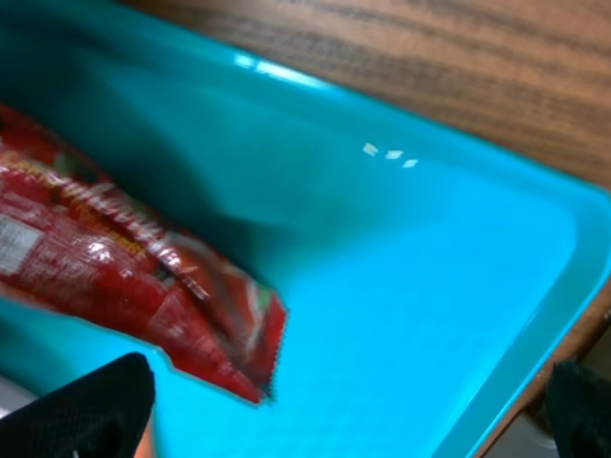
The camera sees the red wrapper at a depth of 10.3 cm.
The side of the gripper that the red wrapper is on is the left.
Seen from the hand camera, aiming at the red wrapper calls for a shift up.
